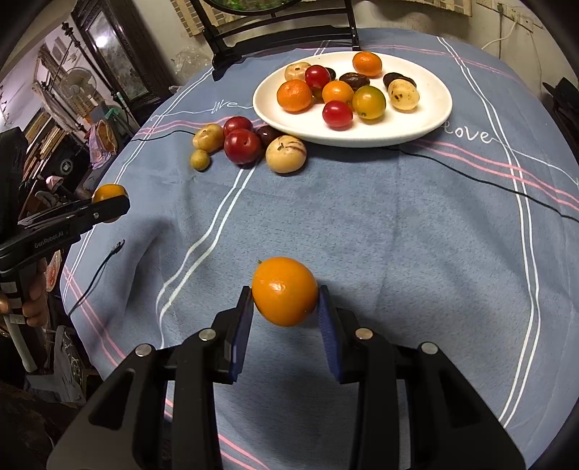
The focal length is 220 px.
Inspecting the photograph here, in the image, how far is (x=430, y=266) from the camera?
138 mm

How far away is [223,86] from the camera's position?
0.384 metres

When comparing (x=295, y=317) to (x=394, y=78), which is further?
(x=394, y=78)

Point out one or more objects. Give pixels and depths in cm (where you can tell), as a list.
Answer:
- white oval plate [431,116]
- smaller orange fruit [285,291]: 10.2 cm

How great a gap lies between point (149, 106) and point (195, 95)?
135.2cm

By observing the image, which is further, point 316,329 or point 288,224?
point 288,224

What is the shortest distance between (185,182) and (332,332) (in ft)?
0.812

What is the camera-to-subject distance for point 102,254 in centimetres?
25.6

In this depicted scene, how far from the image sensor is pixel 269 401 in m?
0.124

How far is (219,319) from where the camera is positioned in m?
0.090

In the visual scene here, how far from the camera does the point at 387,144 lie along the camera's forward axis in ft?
0.568

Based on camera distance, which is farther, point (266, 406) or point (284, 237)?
point (284, 237)

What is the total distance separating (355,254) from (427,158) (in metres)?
0.125

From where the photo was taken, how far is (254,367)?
0.457 feet

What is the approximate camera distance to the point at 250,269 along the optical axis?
0.180 m

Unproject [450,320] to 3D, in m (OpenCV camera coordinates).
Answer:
(0.114, 0.059, 0.116)

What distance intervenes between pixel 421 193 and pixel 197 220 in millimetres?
218

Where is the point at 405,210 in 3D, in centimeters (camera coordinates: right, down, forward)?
(9.8, -2.1, 16.4)
